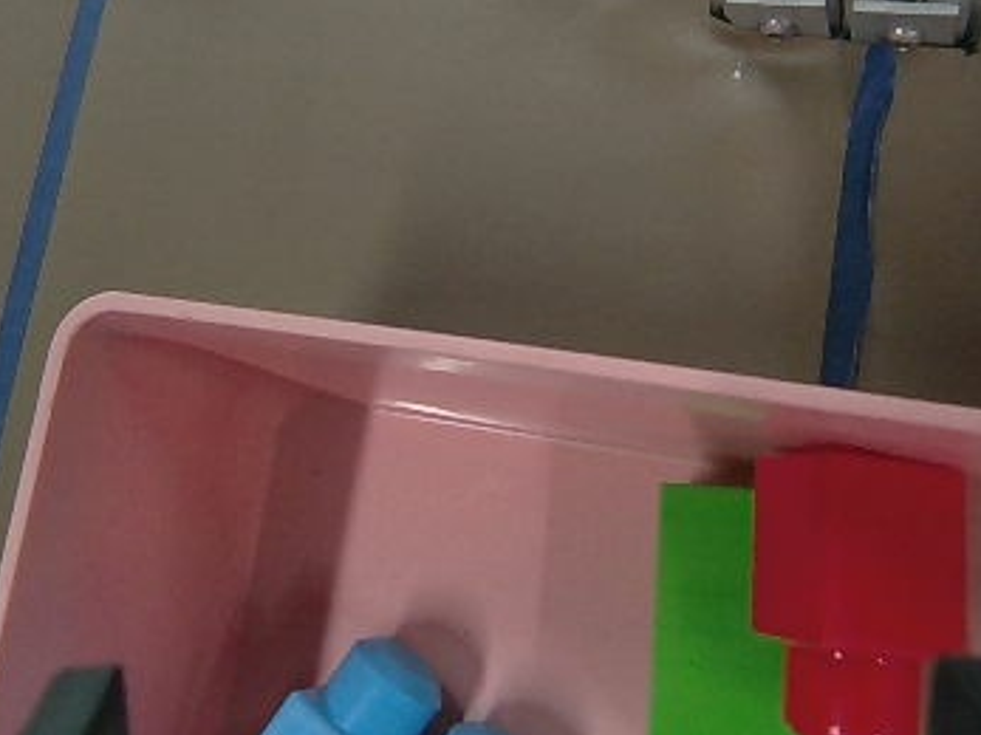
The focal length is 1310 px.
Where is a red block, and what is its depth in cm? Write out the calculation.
Location: (860, 530)
Opposite edges: (753, 603), (965, 603)
Size in pixels = 965 - 753 = 212 px
True size ~ 4.3 cm
Distance = focal length * true size / size in pixels = 1310 * 4.3 / 212 = 26.6 cm
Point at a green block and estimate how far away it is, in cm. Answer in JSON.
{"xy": [716, 691], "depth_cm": 29.4}
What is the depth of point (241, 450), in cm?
35.7
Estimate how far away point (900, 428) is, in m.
0.243
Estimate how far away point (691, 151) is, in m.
0.359
